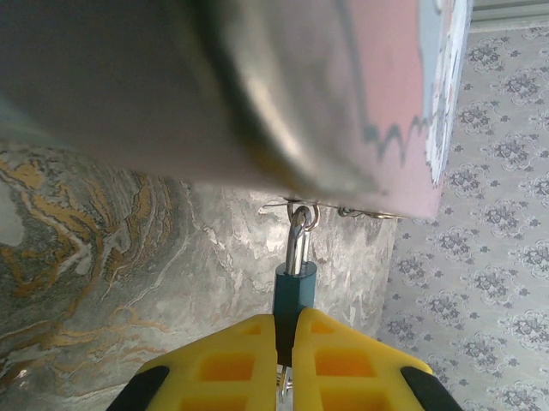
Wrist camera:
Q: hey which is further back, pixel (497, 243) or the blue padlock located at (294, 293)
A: pixel (497, 243)
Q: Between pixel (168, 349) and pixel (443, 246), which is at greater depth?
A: pixel (443, 246)
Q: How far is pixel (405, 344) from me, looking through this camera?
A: approximately 58.7 centimetres
